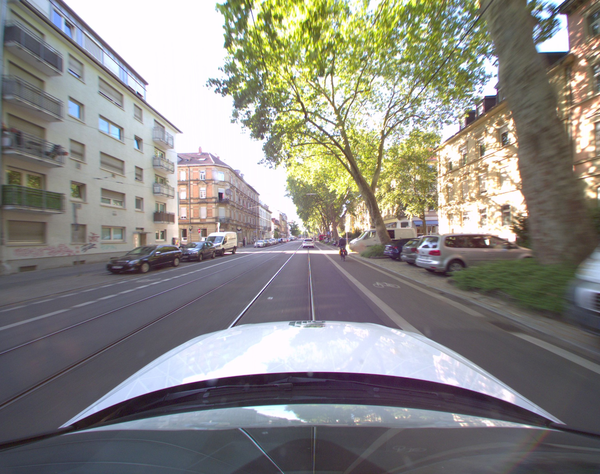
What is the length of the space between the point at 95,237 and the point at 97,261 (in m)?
1.75

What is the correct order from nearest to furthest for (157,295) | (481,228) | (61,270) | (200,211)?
(157,295) < (61,270) < (481,228) < (200,211)

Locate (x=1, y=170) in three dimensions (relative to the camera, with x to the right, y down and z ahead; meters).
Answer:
(-14.80, -3.15, 10.97)

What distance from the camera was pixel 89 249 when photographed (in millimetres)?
15499

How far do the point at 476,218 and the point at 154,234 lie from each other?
105 feet

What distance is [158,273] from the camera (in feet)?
39.5

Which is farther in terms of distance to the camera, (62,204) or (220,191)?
(220,191)

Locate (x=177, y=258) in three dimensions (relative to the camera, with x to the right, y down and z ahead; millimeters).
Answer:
(-8441, 1515, 15011)

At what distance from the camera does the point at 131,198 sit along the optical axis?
19340mm

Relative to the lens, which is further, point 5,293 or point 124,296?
point 5,293

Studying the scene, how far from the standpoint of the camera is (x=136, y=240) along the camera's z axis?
20348mm

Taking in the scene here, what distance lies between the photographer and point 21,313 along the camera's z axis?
212 inches

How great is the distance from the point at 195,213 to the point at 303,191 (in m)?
20.1

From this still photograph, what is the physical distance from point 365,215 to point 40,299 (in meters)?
64.5

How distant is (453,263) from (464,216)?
807 inches

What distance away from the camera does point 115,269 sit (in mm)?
11358

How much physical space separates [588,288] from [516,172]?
409 centimetres

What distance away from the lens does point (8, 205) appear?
11132 millimetres

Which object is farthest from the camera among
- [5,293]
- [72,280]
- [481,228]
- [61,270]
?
[481,228]

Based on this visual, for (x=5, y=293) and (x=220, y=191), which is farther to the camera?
(x=220, y=191)

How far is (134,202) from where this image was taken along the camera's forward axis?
19600mm

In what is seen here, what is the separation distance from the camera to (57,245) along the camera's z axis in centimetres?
1356

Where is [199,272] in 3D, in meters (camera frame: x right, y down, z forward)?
(-5.38, 1.86, 11.51)
